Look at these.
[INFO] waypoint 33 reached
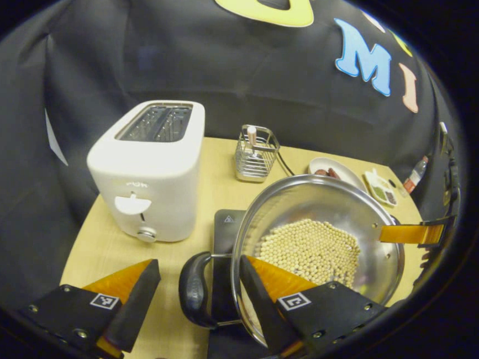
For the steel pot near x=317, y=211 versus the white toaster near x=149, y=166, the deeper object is the steel pot.
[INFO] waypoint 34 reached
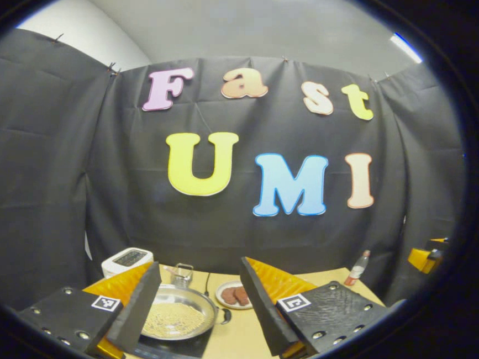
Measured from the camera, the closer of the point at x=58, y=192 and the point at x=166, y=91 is the point at x=58, y=192.
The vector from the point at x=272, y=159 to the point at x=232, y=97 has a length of 38.5 centimetres.
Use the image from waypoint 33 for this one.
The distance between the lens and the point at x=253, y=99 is 45.3 centimetres.
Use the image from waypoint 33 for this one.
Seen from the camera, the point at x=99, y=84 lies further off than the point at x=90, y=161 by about 15.8 centimetres.
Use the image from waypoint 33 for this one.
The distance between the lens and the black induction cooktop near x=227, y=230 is 22.6 centimetres.
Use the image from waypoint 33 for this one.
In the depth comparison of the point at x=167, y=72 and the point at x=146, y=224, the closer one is the point at x=146, y=224.
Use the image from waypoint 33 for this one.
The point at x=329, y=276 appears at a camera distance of 18.8 centimetres.
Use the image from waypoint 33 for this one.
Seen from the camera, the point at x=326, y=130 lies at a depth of 57.5 centimetres.
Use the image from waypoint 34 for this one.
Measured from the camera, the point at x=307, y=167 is 79.7 centimetres away.
